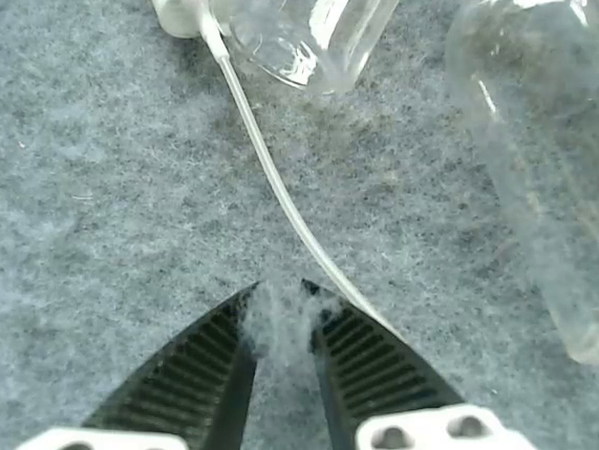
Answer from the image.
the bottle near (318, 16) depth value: 14.5 centimeters.
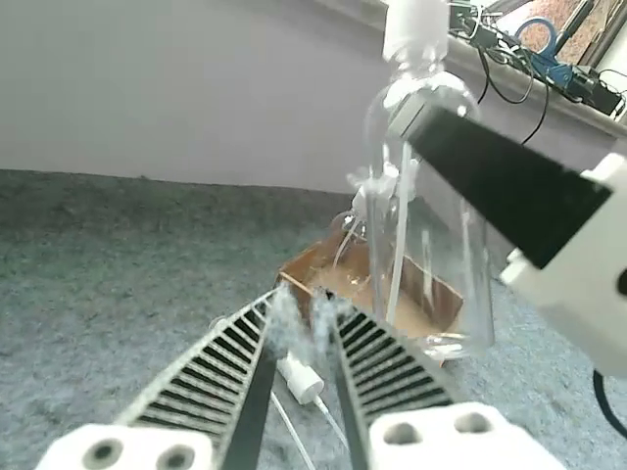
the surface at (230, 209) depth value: 51.9 centimeters.
